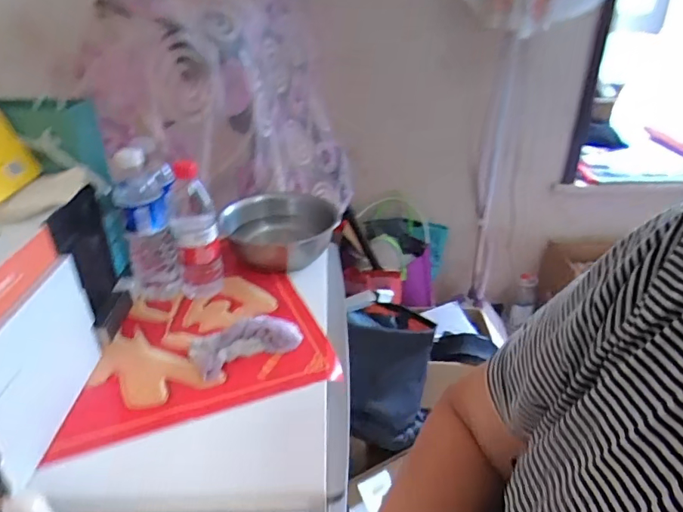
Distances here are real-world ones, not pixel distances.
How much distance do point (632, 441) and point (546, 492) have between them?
0.194 feet

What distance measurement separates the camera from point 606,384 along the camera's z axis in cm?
25.2

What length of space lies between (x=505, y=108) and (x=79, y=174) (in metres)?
1.395

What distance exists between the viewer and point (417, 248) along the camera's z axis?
1771 millimetres

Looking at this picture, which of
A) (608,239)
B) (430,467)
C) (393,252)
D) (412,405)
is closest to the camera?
(430,467)

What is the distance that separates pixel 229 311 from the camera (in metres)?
0.706

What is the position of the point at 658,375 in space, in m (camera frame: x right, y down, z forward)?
(0.152, 0.057, 0.233)

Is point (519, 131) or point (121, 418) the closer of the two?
point (121, 418)

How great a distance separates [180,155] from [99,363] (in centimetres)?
33.3

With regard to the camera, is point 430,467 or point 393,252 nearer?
point 430,467

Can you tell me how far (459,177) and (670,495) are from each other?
1.844 metres

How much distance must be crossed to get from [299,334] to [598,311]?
436mm

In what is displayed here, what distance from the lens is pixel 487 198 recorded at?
5.810 feet

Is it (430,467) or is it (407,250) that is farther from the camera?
(407,250)

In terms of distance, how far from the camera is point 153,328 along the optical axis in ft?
2.232

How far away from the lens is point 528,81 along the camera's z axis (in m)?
1.598

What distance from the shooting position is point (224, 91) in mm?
735

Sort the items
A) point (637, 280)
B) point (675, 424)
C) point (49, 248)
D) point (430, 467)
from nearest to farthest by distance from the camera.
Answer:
point (675, 424), point (637, 280), point (430, 467), point (49, 248)

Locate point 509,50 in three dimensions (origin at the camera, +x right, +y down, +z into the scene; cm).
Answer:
(51.2, -62.8, 148.4)

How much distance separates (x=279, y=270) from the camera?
30.53 inches

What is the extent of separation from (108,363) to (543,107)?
1.607 meters

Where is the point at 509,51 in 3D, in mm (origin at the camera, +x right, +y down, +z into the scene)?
(513, -624, 1486)

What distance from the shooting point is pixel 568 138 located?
1.792 m
